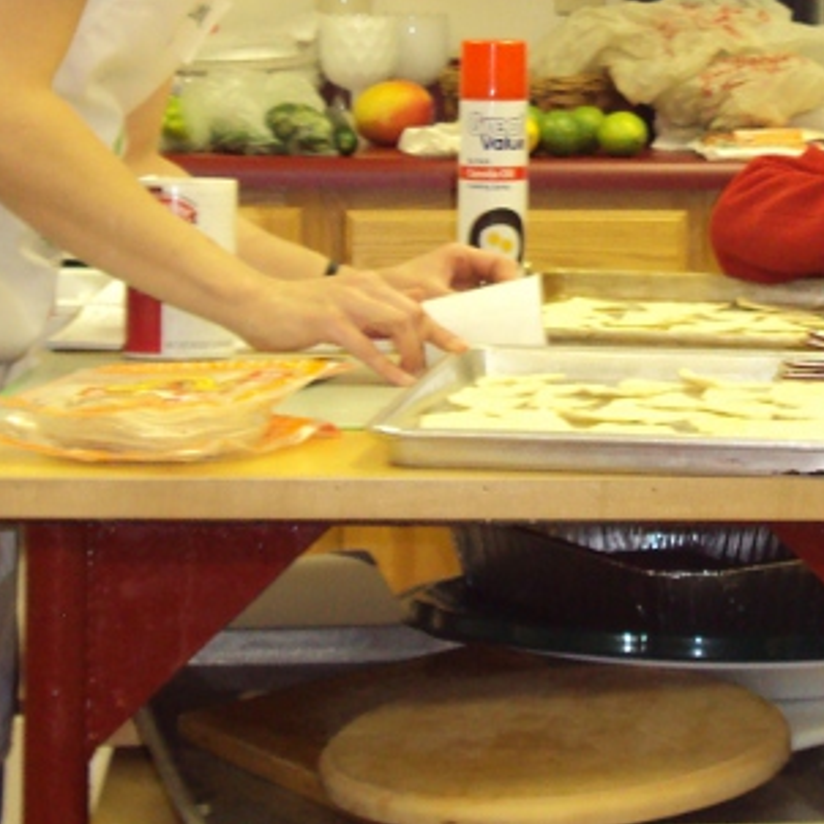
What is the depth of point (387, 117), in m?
2.873
